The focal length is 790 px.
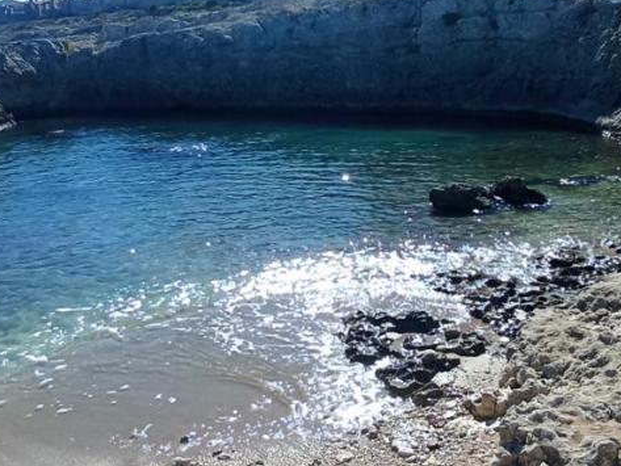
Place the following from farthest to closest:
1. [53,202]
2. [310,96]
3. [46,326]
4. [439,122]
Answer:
[310,96], [439,122], [53,202], [46,326]

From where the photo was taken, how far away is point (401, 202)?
73.2 ft

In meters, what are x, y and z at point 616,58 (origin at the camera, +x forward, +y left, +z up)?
(34.07, -13.92, 7.93)

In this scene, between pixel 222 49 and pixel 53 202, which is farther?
pixel 222 49

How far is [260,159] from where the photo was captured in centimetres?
3137

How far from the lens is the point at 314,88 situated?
1815 inches

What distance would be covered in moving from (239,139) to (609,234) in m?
22.3

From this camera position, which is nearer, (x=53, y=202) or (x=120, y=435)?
(x=120, y=435)

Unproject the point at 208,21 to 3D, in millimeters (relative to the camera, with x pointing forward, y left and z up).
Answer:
(51849, 6713, 14128)

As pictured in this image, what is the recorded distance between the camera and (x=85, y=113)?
53195 millimetres

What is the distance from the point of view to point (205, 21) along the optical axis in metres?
52.1

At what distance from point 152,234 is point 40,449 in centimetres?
1033

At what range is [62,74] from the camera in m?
53.1

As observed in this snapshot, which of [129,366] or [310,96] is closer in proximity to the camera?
[129,366]

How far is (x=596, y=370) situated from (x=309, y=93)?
3826 centimetres

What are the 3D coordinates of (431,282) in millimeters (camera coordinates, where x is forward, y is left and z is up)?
(15623, -2420, -945)

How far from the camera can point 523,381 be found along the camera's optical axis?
10306 mm

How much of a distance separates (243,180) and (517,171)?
9.32 metres

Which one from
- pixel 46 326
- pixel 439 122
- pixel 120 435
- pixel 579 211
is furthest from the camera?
pixel 439 122

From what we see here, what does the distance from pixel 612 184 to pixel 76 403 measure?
16611 millimetres

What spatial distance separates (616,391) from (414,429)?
257 cm

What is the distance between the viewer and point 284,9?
48.2 m

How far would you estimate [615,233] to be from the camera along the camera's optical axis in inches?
701
